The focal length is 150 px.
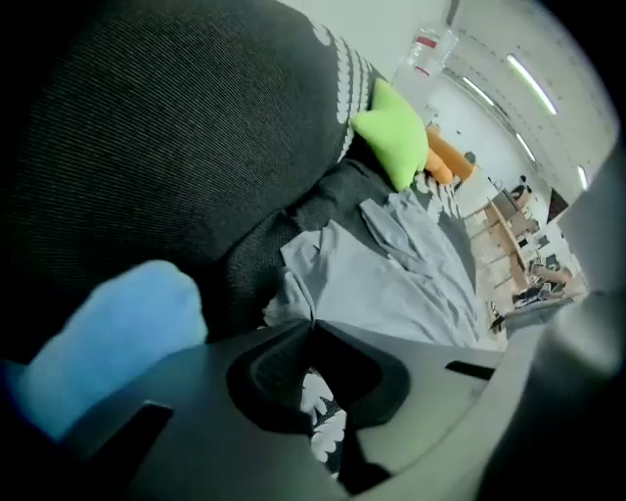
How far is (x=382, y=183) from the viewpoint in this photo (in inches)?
14.35

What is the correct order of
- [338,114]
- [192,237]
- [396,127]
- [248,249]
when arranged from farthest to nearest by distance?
[396,127] > [338,114] > [248,249] > [192,237]

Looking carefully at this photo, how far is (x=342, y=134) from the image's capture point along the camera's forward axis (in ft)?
0.904

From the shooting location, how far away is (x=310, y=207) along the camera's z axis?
0.859 feet

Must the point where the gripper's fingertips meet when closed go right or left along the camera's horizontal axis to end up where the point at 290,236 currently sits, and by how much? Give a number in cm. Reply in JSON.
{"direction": "left", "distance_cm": 3.9}

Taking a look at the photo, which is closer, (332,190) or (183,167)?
(183,167)

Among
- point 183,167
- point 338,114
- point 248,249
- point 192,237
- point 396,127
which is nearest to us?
point 183,167

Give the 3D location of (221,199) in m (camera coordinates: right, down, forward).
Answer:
(-0.087, -0.050, 0.127)

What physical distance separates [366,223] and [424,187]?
316 mm

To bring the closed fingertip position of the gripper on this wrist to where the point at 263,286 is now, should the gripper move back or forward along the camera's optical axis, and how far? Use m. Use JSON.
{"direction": "forward", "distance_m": 0.060}

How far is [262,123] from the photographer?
4.68 inches

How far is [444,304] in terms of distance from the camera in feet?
0.674

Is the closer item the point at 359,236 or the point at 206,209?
the point at 206,209

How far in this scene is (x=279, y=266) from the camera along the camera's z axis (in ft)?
0.631

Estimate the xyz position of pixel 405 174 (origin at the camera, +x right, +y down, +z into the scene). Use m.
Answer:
(0.265, -0.213, 0.351)

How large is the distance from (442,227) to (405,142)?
0.263 m

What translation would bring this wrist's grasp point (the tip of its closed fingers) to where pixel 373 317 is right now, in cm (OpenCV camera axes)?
(7.0, 3.2, 6.0)

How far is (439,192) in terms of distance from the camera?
48.7cm

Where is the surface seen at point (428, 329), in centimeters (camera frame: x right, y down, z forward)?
(17.8, 12.0, 17.4)

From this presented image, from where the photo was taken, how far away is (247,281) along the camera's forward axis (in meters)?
0.163

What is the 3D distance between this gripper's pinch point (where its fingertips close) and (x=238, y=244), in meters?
0.135

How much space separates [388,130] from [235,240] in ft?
1.393

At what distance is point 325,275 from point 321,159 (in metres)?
0.221

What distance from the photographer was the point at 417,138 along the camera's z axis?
12.74 inches

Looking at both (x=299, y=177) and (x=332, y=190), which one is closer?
(x=299, y=177)

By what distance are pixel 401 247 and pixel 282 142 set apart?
27.2cm

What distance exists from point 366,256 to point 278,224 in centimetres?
13.9
